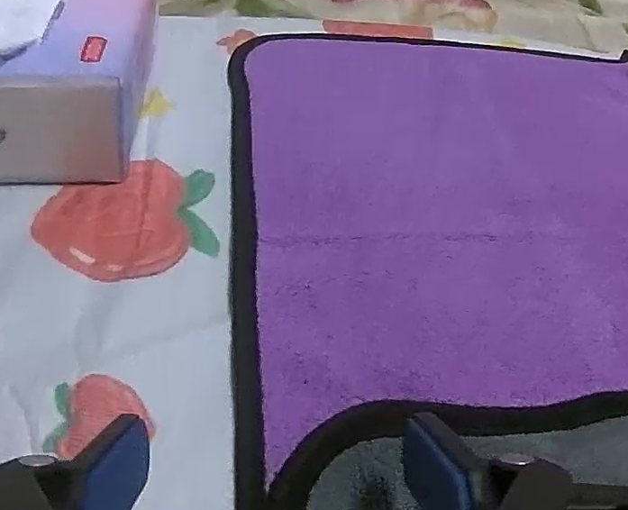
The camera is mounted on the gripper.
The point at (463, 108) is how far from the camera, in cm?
Depth: 36.6 centimeters.

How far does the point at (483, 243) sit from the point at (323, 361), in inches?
Just about 3.8 inches.

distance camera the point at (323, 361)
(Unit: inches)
It's 9.0 inches away.

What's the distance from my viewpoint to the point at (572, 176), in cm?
That's 33.0 centimeters.

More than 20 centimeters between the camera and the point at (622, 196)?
yes

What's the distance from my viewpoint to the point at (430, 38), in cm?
Around 43.4 centimeters.

